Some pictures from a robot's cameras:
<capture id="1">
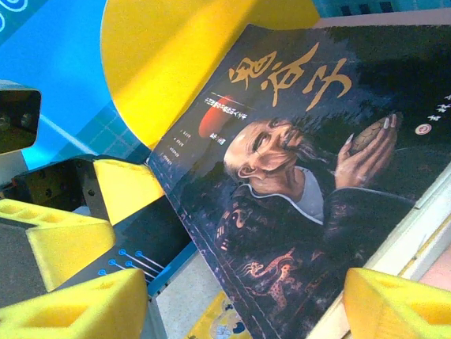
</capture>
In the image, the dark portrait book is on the right.
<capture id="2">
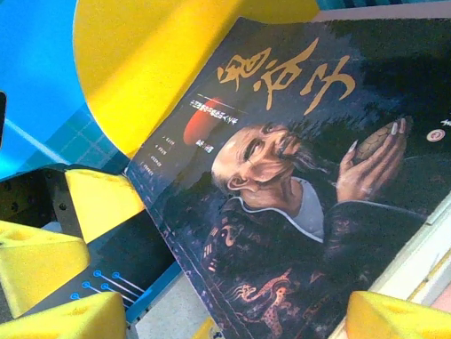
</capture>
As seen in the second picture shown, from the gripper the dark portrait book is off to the right.
